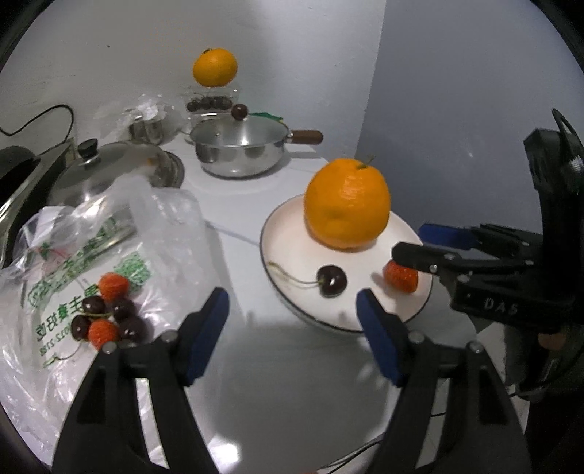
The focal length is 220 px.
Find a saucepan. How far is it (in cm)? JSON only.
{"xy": [232, 133], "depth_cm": 35.0}
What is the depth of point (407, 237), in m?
0.25
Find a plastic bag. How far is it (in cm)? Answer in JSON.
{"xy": [165, 234], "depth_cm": 15.7}
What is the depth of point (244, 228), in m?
0.27
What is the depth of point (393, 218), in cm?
26.5
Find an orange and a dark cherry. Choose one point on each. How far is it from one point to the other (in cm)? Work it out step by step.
Orange: pixel (347, 201), depth ≈ 19.5 cm
Dark cherry: pixel (331, 279), depth ≈ 19.1 cm
Gap in the image plane ≈ 7.0 cm
Depth gap = 19.5 - 19.1 = 0.4 cm
Straight-line distance = √(gap in the image plane² + depth gap²) = √(7.0² + 0.4²) = 7.0 cm
